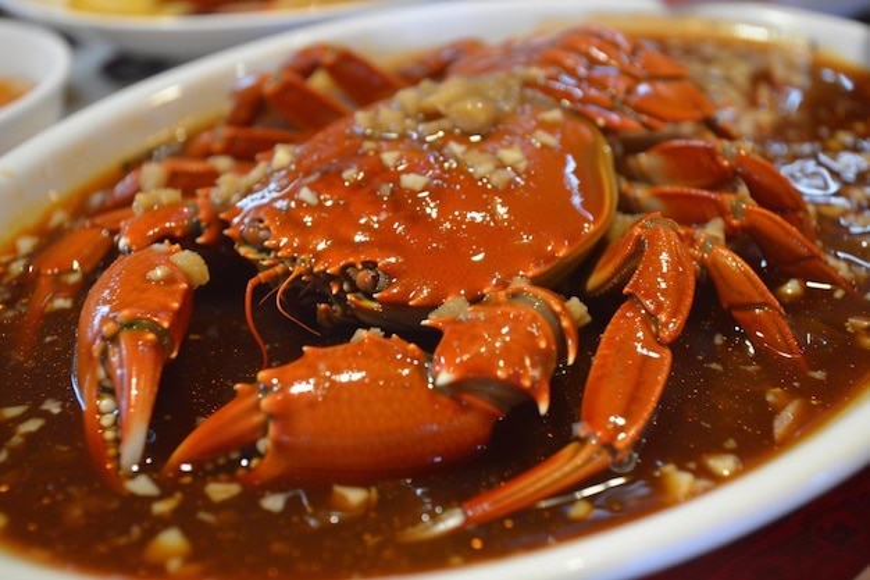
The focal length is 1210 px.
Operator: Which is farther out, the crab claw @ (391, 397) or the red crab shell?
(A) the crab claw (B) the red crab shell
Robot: (B) the red crab shell
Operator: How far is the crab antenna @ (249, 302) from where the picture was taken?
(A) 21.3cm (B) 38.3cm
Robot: (B) 38.3cm
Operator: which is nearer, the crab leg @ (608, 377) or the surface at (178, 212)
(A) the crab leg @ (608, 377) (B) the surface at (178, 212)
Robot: (A) the crab leg @ (608, 377)
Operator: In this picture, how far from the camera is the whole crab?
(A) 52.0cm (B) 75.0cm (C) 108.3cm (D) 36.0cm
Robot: (D) 36.0cm
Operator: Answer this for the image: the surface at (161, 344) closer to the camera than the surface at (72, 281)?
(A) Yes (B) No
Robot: (A) Yes
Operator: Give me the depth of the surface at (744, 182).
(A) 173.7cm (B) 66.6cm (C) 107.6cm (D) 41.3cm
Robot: (D) 41.3cm
